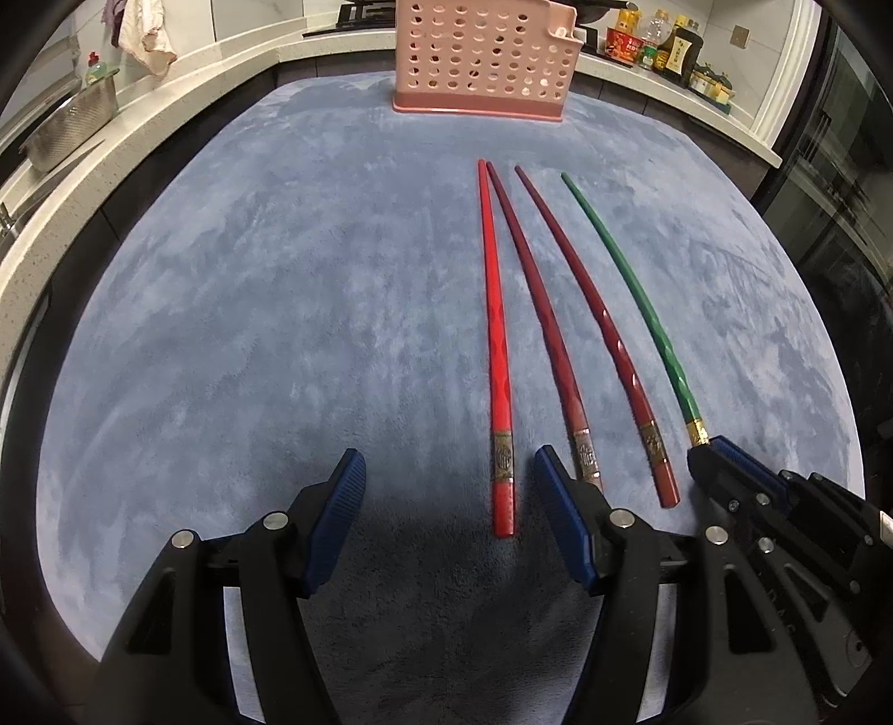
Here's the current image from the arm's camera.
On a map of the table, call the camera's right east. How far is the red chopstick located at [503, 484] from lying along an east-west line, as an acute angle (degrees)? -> 90
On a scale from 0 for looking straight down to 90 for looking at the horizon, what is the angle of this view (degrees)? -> 28
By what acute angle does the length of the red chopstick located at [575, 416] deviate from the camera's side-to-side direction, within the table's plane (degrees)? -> 78
